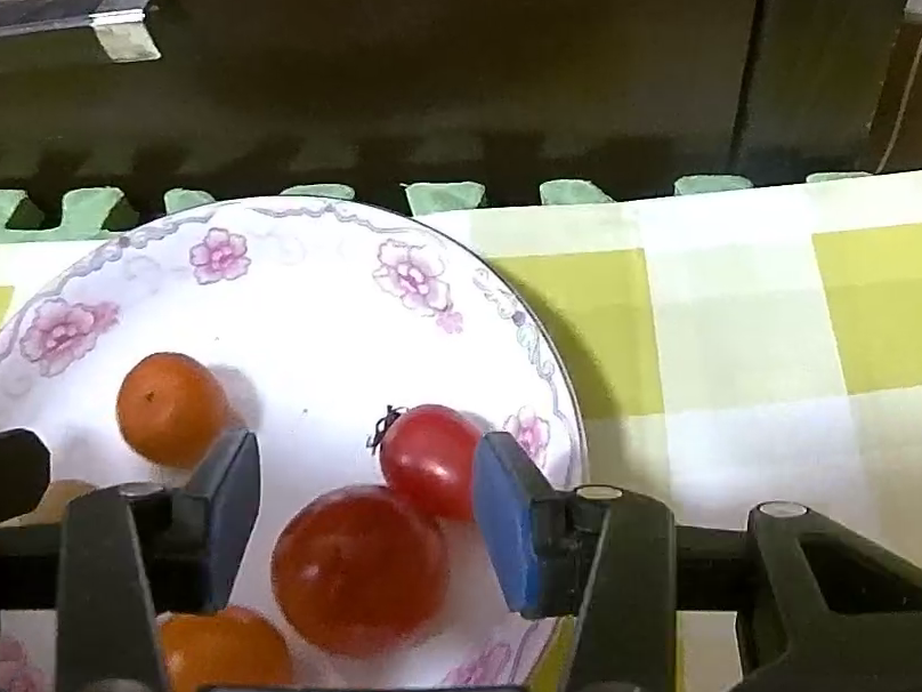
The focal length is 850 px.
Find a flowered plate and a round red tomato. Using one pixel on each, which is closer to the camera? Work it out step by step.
Flowered plate: at (326, 313), depth ≈ 25.7 cm
Round red tomato: at (357, 565), depth ≈ 17.7 cm
Compare the depths: 17.7 < 25.7
Closer to the camera: round red tomato
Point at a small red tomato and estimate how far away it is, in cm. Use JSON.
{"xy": [427, 447], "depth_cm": 20.5}
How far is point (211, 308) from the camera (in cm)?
26.6
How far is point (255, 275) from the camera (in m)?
0.265
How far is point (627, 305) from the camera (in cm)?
25.0
